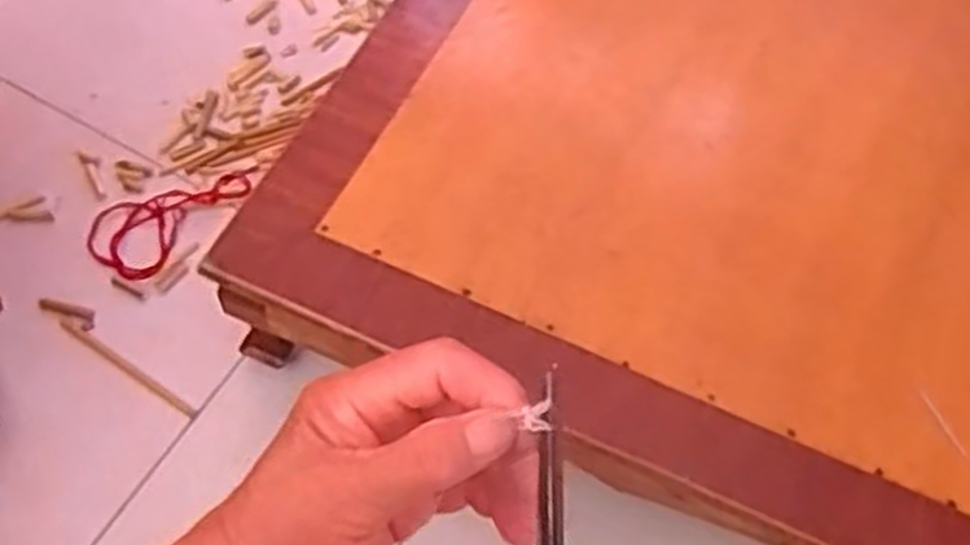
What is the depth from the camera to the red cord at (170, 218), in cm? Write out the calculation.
Edge pixels: (87, 234), (253, 188)
Real size across the line of sight ≈ 16.7 cm
Apparent size = √((253 - 87)² + (234 - 188)²) = 172 px
Focal length ≈ 960 px
Distance from the camera = focal length · real size / apparent size = 960 · 16.7 / 172 = 93.2 cm
